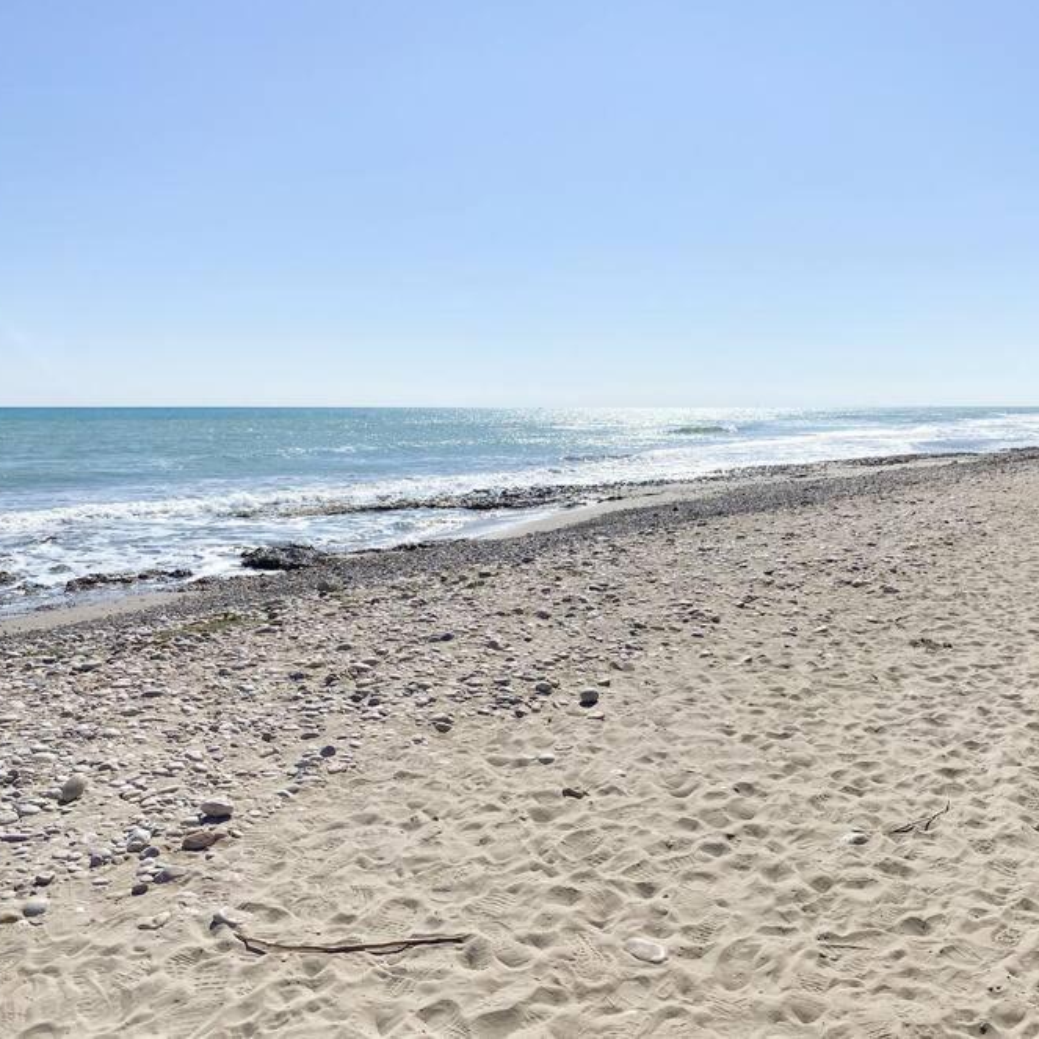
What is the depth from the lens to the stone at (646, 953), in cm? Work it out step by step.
Edge pixels: (624, 944), (668, 957)
Physical size across the view: about 24.3 cm
Size in pixels = sqrt((668 - 624)^2 + (957 - 944)^2) = 46 px
Focal length: about 790 px
Depth = focal length * physical size / size in pixels = 790 * 24.3 / 46 = 417.3 cm
